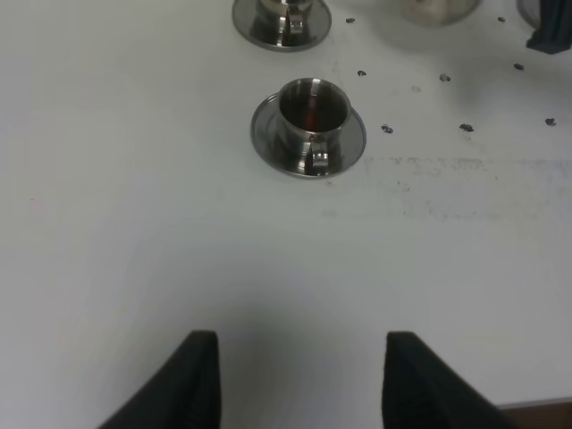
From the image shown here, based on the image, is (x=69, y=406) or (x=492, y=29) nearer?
(x=69, y=406)

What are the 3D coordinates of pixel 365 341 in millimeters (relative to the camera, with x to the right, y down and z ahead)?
(50, 82, 360)

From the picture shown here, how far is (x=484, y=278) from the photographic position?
394 millimetres

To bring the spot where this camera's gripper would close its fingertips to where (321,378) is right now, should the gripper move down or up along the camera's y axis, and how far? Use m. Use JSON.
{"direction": "down", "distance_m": 0.072}

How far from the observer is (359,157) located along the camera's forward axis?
1.441 ft

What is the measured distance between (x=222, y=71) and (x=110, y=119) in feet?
0.349

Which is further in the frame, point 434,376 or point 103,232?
point 103,232

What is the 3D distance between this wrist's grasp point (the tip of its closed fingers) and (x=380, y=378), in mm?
242

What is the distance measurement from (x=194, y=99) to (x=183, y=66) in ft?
0.134

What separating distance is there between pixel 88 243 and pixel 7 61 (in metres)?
0.200

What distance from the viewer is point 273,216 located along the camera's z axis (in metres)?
0.406

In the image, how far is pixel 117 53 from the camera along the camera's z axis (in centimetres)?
48.1

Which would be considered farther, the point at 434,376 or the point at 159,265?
the point at 159,265

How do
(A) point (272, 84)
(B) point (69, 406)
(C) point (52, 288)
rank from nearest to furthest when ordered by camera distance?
(B) point (69, 406) → (C) point (52, 288) → (A) point (272, 84)

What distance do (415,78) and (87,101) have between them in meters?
0.288

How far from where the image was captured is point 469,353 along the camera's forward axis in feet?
1.191

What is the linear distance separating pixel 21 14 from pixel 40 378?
341 mm

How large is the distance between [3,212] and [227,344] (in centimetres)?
18.6

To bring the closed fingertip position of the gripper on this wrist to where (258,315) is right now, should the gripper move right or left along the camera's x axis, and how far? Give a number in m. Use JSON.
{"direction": "left", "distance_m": 0.025}

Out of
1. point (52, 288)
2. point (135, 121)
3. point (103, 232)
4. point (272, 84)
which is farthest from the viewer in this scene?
point (272, 84)

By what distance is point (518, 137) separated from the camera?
0.472m

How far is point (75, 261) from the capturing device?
371 millimetres

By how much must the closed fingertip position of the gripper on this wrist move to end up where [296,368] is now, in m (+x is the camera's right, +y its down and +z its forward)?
(0.000, 0.066, 0.223)

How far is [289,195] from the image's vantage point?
1.369 ft

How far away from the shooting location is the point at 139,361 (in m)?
0.339

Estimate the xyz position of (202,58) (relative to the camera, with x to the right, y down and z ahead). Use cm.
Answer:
(-7.9, -14.3, 48.8)

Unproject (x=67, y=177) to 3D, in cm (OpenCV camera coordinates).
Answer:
(-16.6, -3.0, 40.7)
